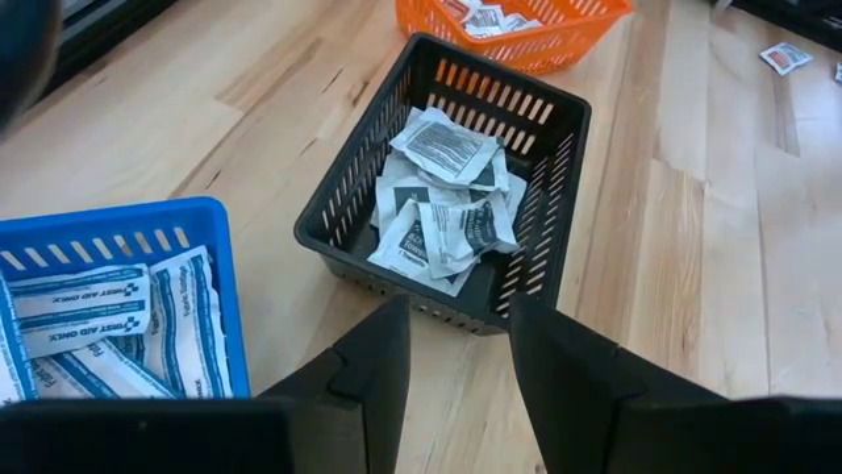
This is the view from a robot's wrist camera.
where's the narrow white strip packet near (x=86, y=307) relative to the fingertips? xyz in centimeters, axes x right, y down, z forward (-14.2, 0.7, 5.5)
